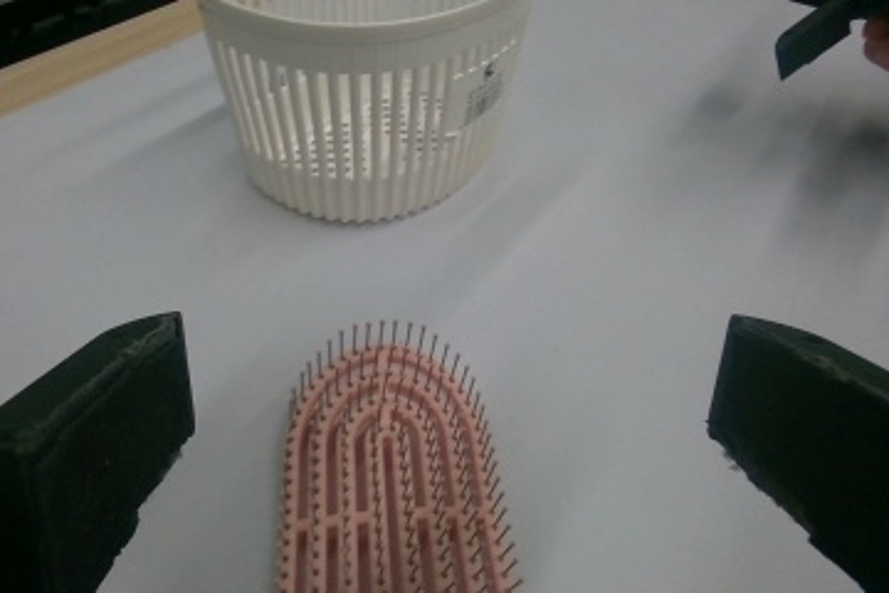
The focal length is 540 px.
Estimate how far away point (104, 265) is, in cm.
24.3
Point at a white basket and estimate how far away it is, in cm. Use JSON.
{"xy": [364, 80], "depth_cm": 20.7}
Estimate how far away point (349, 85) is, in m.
0.20
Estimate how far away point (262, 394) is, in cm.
20.8
